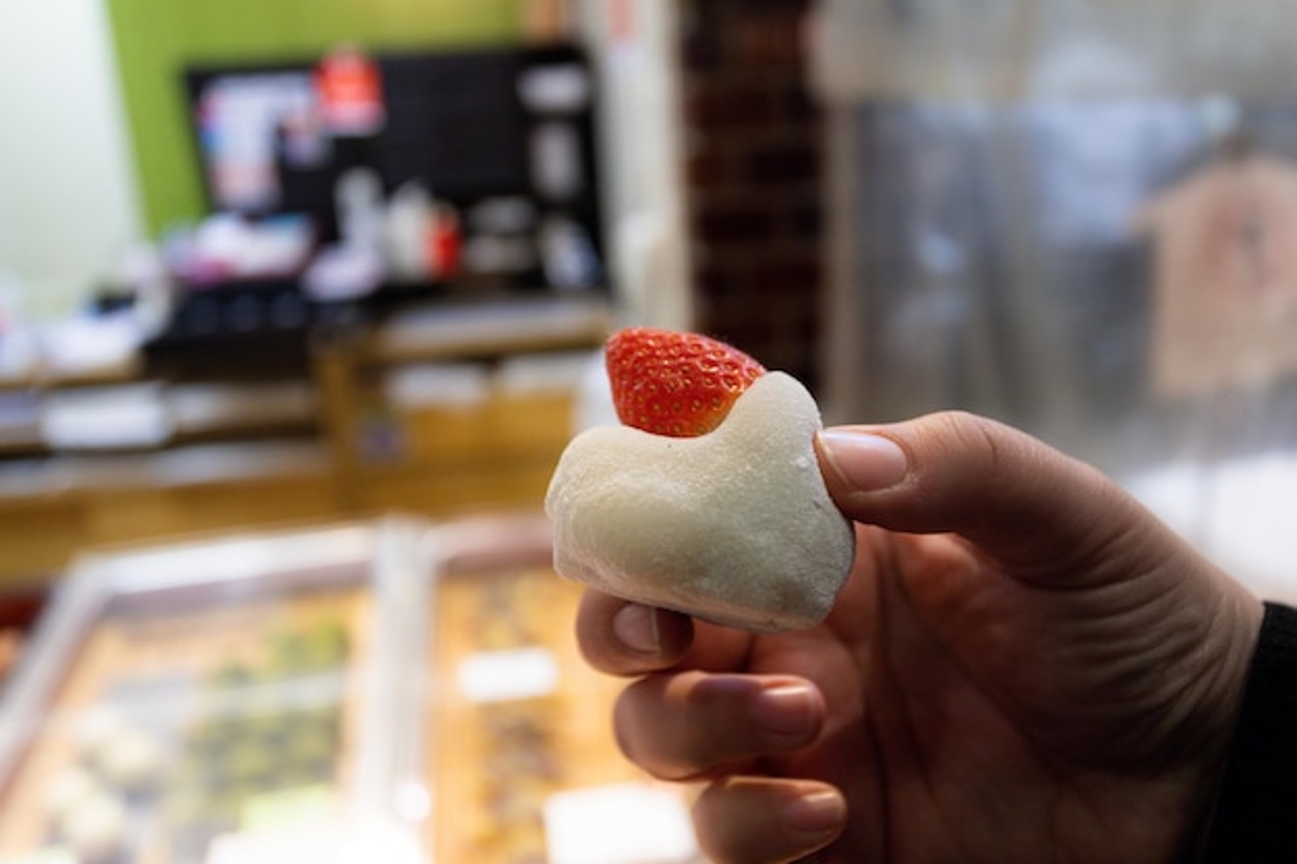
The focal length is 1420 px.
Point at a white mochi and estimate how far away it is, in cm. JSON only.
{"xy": [707, 514], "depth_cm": 22.0}
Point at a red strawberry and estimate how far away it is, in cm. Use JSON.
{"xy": [676, 380], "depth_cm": 23.4}
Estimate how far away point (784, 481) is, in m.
0.22
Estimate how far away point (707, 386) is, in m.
0.23
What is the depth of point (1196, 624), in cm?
27.5
